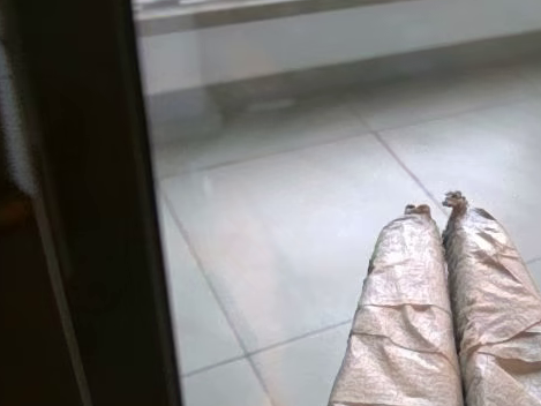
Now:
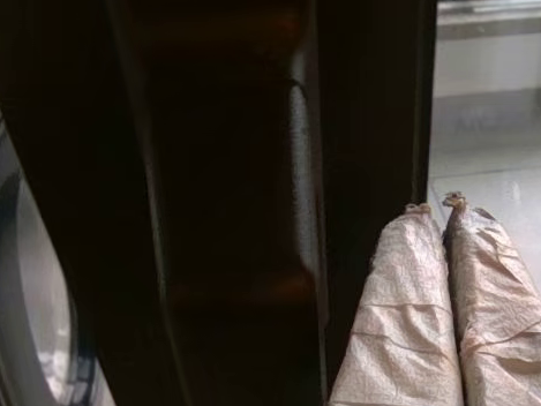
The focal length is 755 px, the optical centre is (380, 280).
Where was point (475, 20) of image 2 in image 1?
[182, 12]
